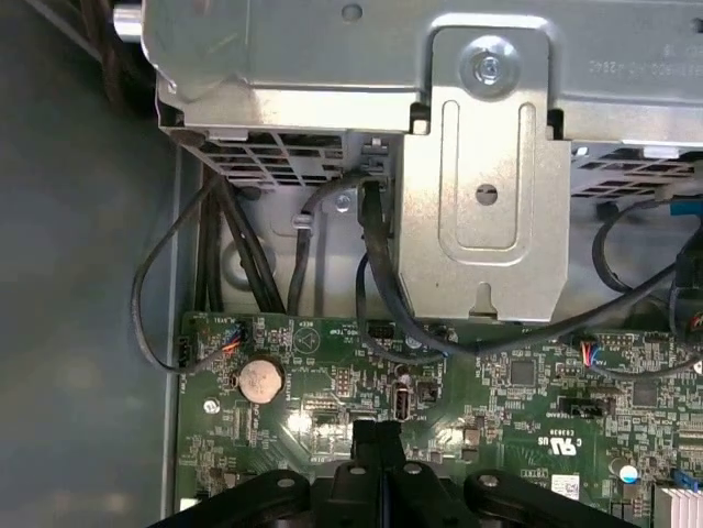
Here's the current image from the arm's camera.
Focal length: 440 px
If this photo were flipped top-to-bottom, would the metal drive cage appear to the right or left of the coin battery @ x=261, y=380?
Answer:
Right
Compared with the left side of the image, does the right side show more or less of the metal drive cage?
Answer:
More
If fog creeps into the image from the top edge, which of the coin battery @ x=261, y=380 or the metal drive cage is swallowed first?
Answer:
The metal drive cage
